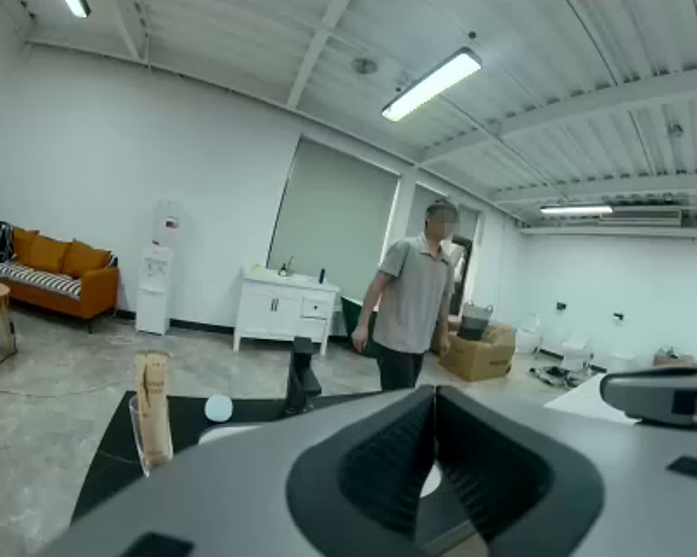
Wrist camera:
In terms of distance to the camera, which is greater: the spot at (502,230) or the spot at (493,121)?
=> the spot at (502,230)
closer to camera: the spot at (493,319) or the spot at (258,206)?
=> the spot at (258,206)
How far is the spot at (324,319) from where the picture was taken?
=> 301 centimetres
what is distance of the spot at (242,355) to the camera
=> 265 centimetres
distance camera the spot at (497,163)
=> 298 centimetres
